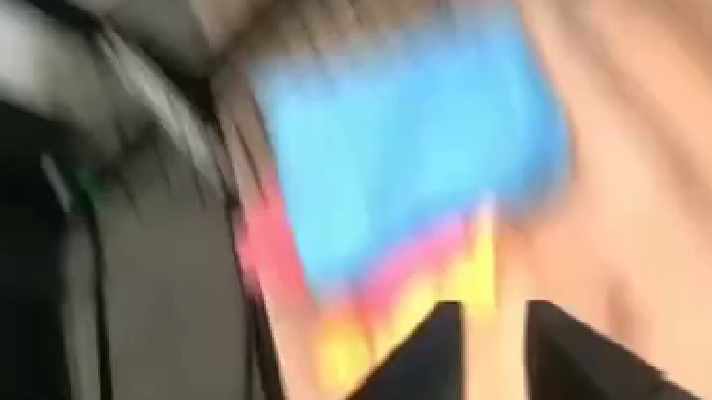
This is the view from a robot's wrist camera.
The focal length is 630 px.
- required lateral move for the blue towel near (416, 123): left
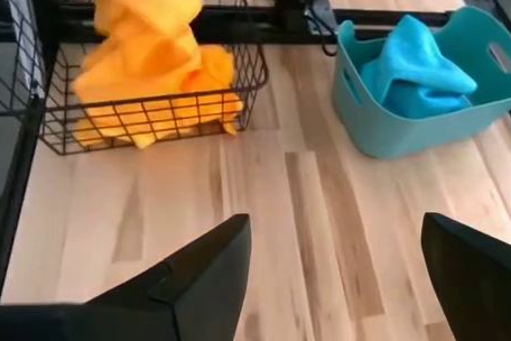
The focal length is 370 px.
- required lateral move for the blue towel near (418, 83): right
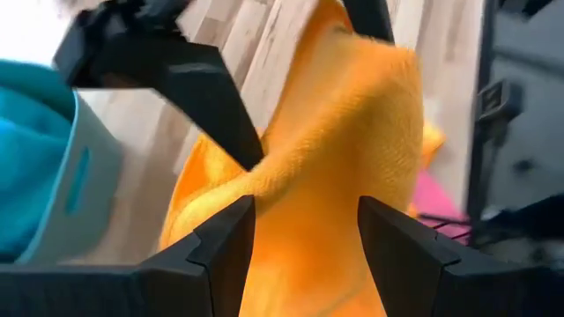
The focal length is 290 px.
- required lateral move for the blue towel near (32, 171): left
